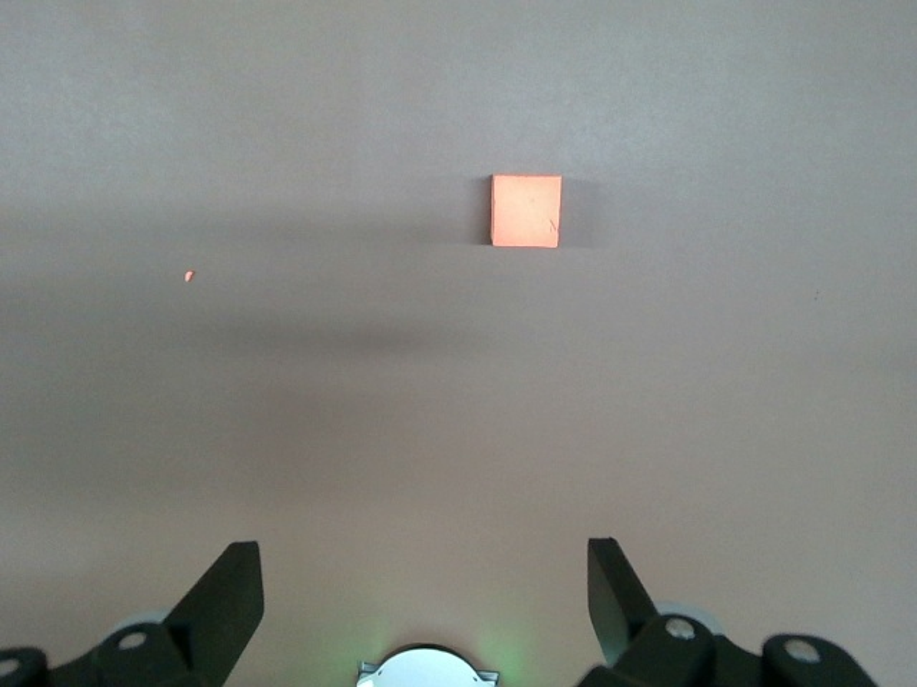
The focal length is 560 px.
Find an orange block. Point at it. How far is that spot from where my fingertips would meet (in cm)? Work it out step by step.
Where the fingertips would meet: pixel (425, 547), depth: about 16.4 cm
Orange block: pixel (526, 199), depth: about 49.2 cm
Forward = object depth - fingertip depth = 49.2 - 16.4 = 32.8 cm
Right of the fingertips: about 6.8 cm
Down from the fingertips: about -18.9 cm
Straight-line distance = sqrt(forward^2 + right^2 + down^2) = sqrt(32.8^2 + 6.8^2 + (-18.9)^2) = 38.5 cm
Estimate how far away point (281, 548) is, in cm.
66.7
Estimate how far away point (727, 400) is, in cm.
59.8
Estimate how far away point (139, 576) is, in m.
0.69
